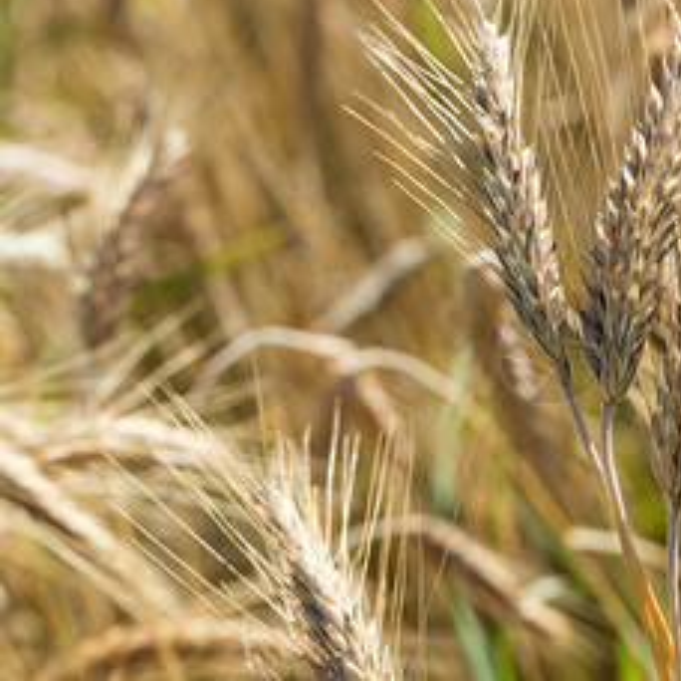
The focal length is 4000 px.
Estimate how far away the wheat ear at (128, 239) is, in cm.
110.1
